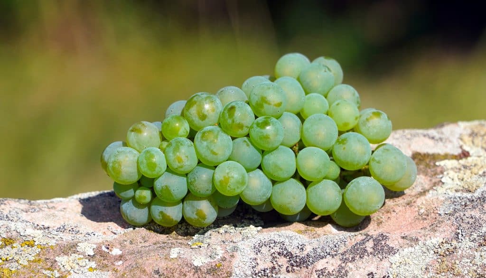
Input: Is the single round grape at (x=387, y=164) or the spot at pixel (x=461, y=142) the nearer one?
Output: the single round grape at (x=387, y=164)
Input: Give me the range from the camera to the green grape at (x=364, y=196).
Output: 10 in
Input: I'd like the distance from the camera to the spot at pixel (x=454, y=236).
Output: 9 in
